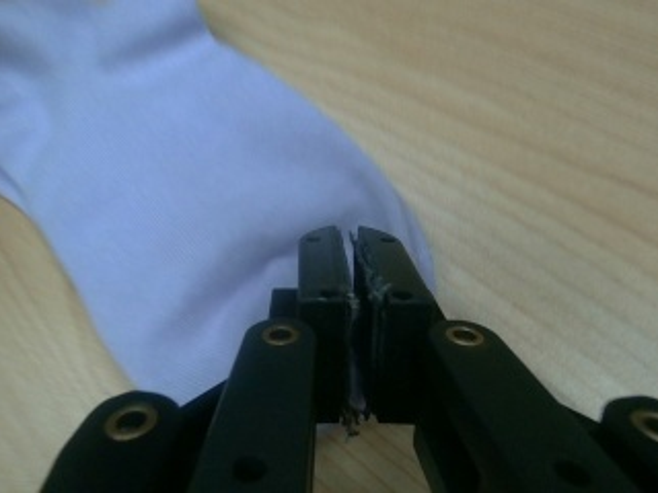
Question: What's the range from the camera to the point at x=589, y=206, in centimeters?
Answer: approx. 13.1 centimeters

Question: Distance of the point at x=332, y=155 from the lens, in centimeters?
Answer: approx. 11.4 centimeters

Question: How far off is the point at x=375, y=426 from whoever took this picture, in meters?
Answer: approx. 0.102 meters

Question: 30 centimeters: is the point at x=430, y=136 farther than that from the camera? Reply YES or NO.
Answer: NO

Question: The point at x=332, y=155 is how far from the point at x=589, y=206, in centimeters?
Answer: approx. 7.6 centimeters

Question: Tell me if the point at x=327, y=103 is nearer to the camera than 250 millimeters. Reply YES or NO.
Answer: YES

